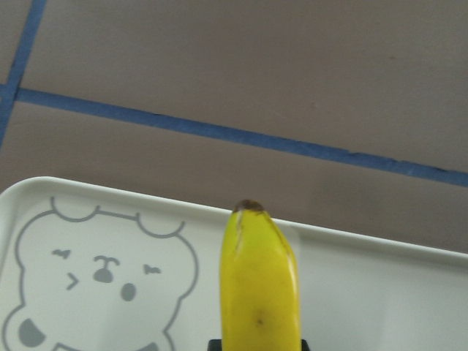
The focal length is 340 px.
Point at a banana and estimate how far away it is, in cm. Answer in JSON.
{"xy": [259, 284], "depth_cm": 13.0}
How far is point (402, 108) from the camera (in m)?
0.240
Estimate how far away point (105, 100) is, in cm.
23.3
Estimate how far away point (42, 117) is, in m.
0.229
